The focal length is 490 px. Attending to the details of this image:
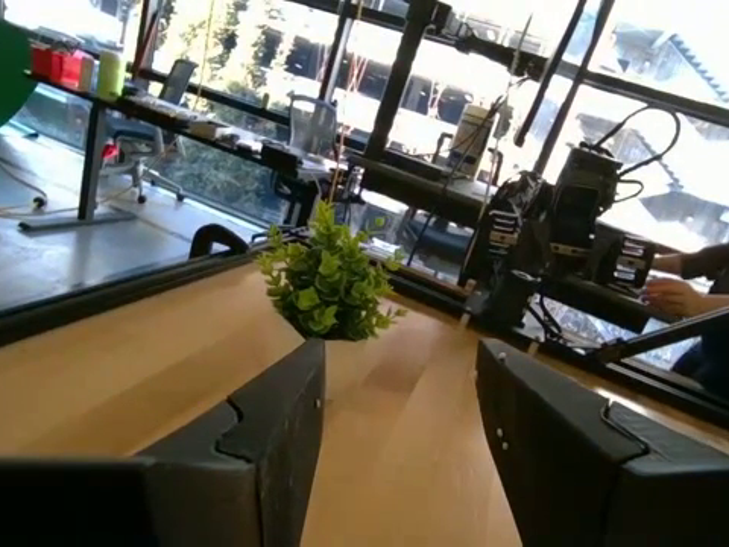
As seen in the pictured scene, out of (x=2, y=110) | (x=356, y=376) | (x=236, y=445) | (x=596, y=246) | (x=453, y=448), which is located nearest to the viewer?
(x=236, y=445)

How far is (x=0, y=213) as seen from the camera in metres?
2.368

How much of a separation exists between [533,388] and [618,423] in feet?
0.071

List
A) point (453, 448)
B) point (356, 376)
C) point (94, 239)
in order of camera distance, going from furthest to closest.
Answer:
point (94, 239)
point (356, 376)
point (453, 448)

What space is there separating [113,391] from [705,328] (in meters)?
0.749

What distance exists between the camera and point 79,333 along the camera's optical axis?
1.402 ft

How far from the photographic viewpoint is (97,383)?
1.228 feet

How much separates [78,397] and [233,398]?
34.5 centimetres

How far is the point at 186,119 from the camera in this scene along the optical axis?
2029 millimetres

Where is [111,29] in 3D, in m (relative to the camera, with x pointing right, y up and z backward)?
(-1.609, 1.551, -3.099)

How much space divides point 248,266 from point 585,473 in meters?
0.658

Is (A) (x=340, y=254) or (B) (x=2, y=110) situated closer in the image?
(A) (x=340, y=254)

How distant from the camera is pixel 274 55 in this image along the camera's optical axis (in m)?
3.032

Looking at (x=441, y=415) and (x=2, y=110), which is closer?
(x=441, y=415)

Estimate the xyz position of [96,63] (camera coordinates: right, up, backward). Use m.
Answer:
(-1.132, 0.888, -2.056)

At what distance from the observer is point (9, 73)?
2757mm

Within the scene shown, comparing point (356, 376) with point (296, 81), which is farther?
point (296, 81)

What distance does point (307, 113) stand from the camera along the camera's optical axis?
2.836m

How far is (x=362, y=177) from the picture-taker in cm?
121.7

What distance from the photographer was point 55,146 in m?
3.593

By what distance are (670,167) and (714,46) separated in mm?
599

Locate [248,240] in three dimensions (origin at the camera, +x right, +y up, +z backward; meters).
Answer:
(-0.179, 0.050, -0.759)

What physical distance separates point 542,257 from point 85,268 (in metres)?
2.130
